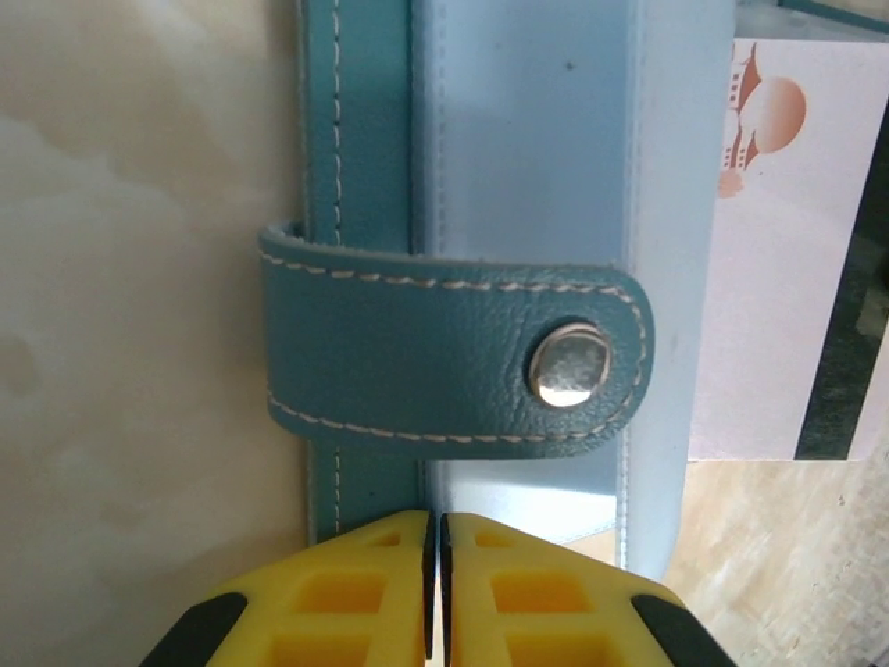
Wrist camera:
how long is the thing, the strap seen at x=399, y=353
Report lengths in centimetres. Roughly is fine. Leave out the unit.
4

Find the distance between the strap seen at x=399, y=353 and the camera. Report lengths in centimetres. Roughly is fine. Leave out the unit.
6

